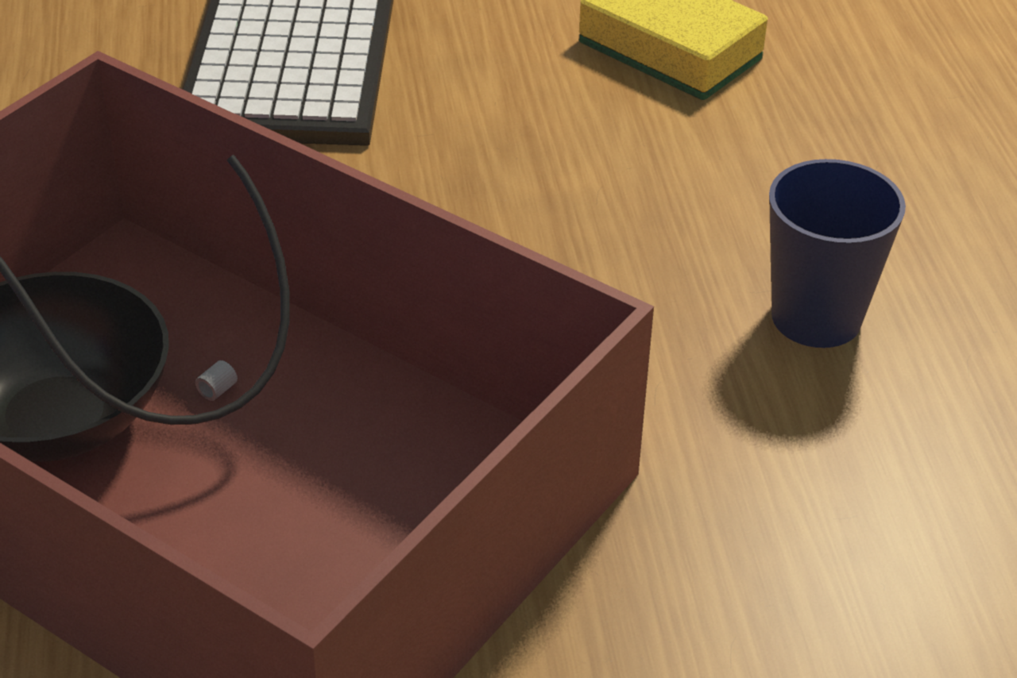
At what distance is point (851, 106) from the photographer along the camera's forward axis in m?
1.221

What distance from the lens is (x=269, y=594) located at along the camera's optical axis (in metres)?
0.895

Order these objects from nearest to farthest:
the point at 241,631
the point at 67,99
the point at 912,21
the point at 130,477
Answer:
the point at 241,631 < the point at 130,477 < the point at 67,99 < the point at 912,21

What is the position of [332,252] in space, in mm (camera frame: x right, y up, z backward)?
(-99, 48, -1006)

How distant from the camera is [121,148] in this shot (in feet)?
3.521

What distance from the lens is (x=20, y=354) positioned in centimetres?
100.5

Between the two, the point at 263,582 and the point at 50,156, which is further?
the point at 50,156

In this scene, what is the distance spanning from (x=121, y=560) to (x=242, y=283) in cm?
31.3

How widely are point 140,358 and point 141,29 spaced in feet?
1.223

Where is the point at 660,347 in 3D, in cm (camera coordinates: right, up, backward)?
(8.8, -0.5, -103.9)

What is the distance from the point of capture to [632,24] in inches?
48.44

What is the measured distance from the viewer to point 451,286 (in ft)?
3.147

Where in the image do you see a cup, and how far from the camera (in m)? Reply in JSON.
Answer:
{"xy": [825, 268], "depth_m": 0.990}

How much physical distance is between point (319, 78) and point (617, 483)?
408 mm

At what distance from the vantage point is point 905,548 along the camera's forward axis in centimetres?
92.8

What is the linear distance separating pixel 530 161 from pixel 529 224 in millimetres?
65

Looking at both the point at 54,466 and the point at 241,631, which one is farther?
the point at 54,466

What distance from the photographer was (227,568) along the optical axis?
0.907m
